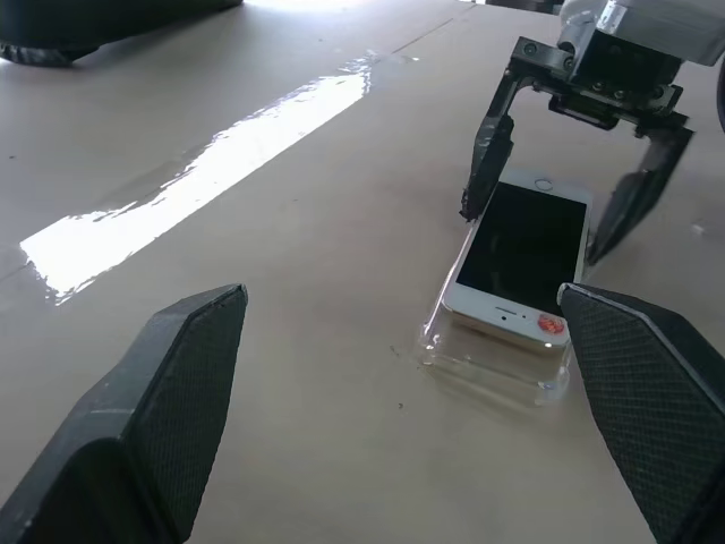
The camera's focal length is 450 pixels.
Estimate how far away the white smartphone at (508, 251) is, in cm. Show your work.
Actual span ≈ 5.5 cm
Endpoints: (468, 238), (580, 276)
Apparent span = √((580 − 468)² + (276 − 238)²) = 118 px
Distance = focal length × actual span / apparent span = 450 × 5.5 / 118 = 21.0 cm
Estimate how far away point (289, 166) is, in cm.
29.8
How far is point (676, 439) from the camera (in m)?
0.065
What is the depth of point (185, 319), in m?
0.075
